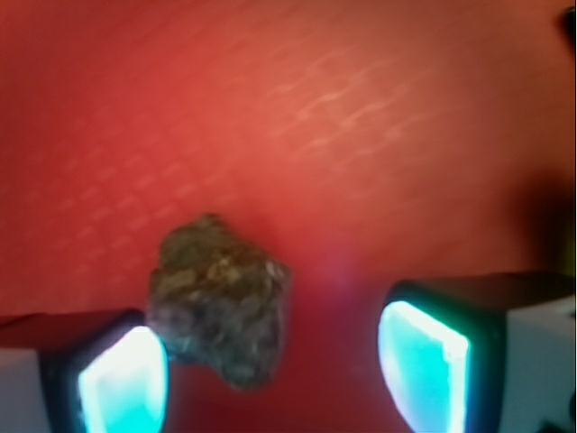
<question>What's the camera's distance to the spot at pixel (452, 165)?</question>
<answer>About 0.083 m.</answer>
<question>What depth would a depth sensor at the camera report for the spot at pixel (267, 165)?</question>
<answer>Around 0.086 m.</answer>
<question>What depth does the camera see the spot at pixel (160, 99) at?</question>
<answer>It's about 0.086 m away.</answer>
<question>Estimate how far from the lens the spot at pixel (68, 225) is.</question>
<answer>Roughly 0.089 m from the viewpoint.</answer>
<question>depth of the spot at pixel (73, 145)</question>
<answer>That's 0.088 m.</answer>
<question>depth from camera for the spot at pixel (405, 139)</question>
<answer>That's 0.083 m.</answer>
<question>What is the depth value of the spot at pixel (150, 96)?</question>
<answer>Its depth is about 0.086 m.</answer>
